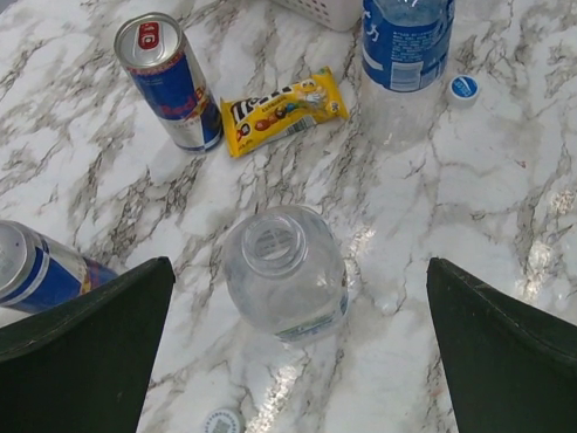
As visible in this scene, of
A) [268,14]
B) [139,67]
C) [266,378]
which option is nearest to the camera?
[139,67]

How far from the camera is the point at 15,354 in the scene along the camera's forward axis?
0.259ft

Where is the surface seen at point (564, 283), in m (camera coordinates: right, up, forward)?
(0.234, -0.057, 0.372)

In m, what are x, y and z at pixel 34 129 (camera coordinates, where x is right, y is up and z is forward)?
(-0.263, 0.091, 0.489)

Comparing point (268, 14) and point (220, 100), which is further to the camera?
point (268, 14)

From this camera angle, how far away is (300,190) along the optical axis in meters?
0.43

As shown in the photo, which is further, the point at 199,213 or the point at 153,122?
the point at 153,122

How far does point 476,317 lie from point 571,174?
377 millimetres

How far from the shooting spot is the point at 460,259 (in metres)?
0.39

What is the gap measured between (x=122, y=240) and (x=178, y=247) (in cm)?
5.5

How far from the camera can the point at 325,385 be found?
1.208ft

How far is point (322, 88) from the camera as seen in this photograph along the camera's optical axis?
0.42 metres

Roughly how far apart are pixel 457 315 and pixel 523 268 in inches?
12.12

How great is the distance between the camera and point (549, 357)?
0.07m

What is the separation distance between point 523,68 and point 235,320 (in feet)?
1.23

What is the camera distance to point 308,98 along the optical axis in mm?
419

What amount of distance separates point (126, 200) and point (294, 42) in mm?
239

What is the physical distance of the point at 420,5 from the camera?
27.6 centimetres

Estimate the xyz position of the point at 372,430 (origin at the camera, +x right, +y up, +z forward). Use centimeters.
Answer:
(6.6, -16.6, 35.3)

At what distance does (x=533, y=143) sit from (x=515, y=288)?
0.14 meters

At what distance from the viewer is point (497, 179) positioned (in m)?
0.41

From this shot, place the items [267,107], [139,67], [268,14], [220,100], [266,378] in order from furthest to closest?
[268,14] → [220,100] → [267,107] → [266,378] → [139,67]

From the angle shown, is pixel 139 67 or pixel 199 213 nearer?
pixel 139 67
